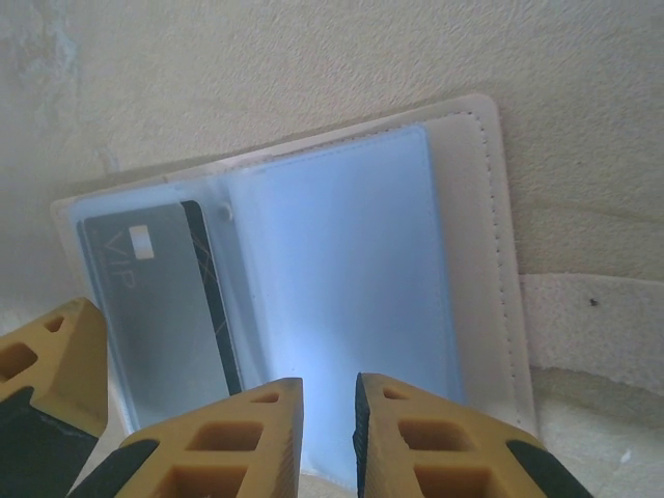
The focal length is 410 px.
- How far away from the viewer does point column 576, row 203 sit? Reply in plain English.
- Point column 576, row 203 is at a depth of 8.5 centimetres.
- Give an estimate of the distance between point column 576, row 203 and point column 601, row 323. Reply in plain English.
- Measured point to point, point column 576, row 203 and point column 601, row 323 are 2.6 centimetres apart.
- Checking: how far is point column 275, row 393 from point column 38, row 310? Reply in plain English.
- The vector from point column 275, row 393 to point column 38, row 310 has a length of 17.5 centimetres.
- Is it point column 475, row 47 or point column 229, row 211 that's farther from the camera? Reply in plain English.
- Depth comparison of point column 475, row 47 and point column 229, row 211: the farther is point column 229, row 211.
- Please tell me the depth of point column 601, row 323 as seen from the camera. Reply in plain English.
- Point column 601, row 323 has a depth from the camera of 8.7 centimetres.
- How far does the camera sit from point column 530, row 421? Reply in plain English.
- The distance between the camera and point column 530, row 421 comes out to 9.9 centimetres.
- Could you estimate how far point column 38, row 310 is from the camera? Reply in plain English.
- The distance from the camera to point column 38, row 310 is 19.7 centimetres.
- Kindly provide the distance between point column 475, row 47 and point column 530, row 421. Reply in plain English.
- The direct distance between point column 475, row 47 and point column 530, row 421 works out to 8.8 centimetres.
